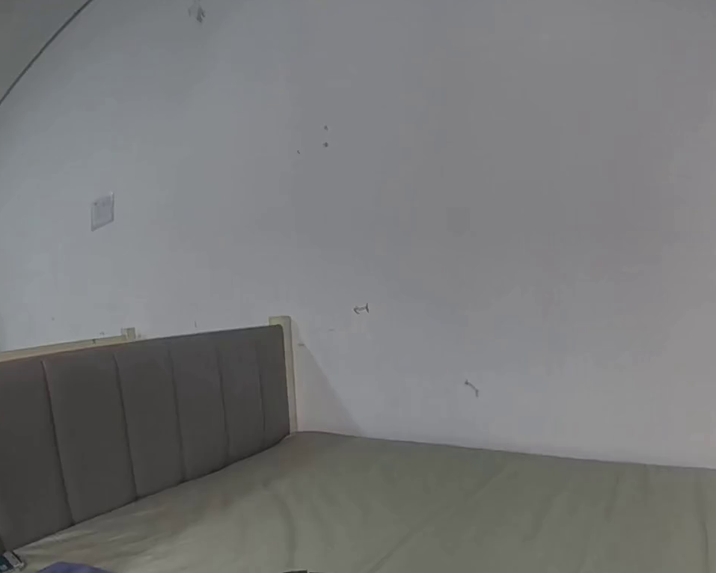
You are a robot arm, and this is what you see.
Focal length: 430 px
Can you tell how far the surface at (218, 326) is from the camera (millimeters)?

1558 mm

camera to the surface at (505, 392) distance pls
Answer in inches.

43.3 in

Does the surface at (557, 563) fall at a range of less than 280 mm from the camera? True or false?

False

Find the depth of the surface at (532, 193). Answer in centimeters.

109.1 cm

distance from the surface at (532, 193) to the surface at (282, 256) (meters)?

0.809 m

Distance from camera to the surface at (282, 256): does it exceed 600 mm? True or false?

True

